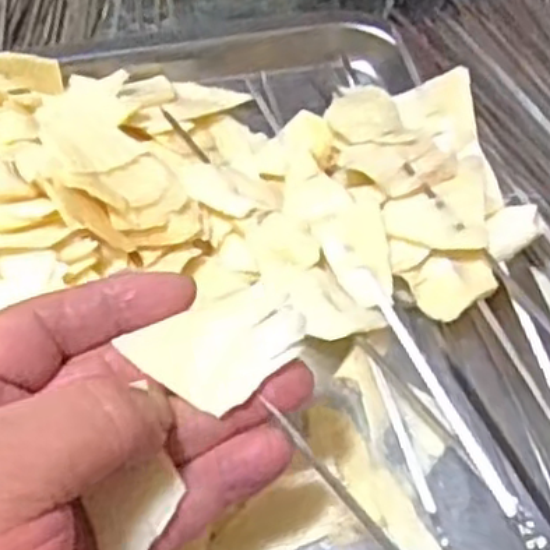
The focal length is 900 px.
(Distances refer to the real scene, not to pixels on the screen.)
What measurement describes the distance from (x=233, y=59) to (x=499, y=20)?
0.446ft

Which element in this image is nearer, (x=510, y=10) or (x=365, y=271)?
(x=365, y=271)

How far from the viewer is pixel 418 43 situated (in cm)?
45.1

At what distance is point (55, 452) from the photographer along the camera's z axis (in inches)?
8.16

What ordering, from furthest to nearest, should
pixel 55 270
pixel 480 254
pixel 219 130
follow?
pixel 219 130 → pixel 480 254 → pixel 55 270

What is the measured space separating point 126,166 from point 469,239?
136 millimetres

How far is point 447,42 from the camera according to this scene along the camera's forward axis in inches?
17.83

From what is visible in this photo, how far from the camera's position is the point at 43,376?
0.25m

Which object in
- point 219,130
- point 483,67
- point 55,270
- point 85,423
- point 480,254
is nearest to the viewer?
point 85,423

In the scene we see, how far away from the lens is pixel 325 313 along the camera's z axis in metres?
0.35

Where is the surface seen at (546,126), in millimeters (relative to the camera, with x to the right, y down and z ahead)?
(124, -69, 429)

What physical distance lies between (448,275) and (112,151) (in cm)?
13.9

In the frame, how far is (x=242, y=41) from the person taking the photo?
0.44 m

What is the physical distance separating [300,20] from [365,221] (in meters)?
0.14

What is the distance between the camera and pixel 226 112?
40.5 centimetres

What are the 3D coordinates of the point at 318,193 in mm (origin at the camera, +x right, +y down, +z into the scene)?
(18, -33, 371)

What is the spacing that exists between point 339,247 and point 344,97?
0.07 meters

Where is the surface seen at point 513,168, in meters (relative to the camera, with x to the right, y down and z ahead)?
(0.107, -0.049, 0.420)

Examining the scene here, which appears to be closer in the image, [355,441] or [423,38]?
[355,441]

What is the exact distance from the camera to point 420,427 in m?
0.34

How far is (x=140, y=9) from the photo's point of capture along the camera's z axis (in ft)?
1.48

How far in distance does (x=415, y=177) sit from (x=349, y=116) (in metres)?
0.04

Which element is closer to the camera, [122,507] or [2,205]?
[122,507]
